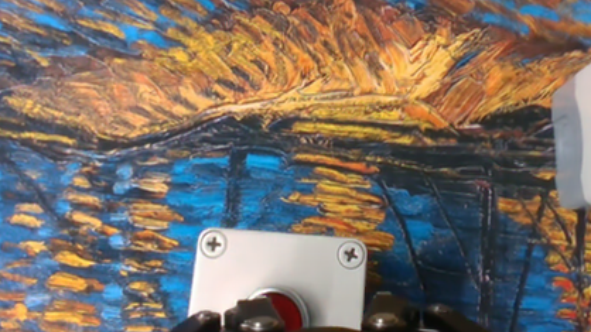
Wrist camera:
depth of the spot at pixel (x=16, y=92)
A: 22.8 centimeters
B: 38.5 centimeters
C: 64.9 centimeters
B
Are the camera and the spot at pixel (x=113, y=33) separated by more than 75 centimeters?
A: No
B: Yes
A
Can you tell how far the spot at pixel (x=549, y=274) is from the camera?
A: 133.1 centimeters
B: 35.2 centimeters
C: 68.4 centimeters
D: 258.8 centimeters
B
How far does the camera sit from the spot at pixel (x=464, y=51)?
A: 3.5 centimeters
B: 17.0 centimeters
C: 37.2 centimeters
D: 7.8 centimeters
C
The spot at pixel (x=181, y=212) and the spot at pixel (x=113, y=33): distance?
A: 11.6 centimeters
B: 16.7 centimeters
C: 34.9 centimeters
D: 24.2 centimeters
A
camera to the spot at pixel (x=451, y=300) distance pls
A: 23.5 centimeters
B: 15.6 centimeters
C: 35.3 centimeters
D: 10.4 centimeters
C
How much is the distance from the spot at pixel (x=549, y=274) to the spot at pixel (x=286, y=198)?
A: 7.3 centimeters
B: 15.3 centimeters
B
Looking at this photo, what's the depth of the spot at pixel (x=286, y=198)?
A: 7.9 centimeters
B: 22.0 centimeters
C: 36.6 centimeters
D: 13.2 centimeters
C
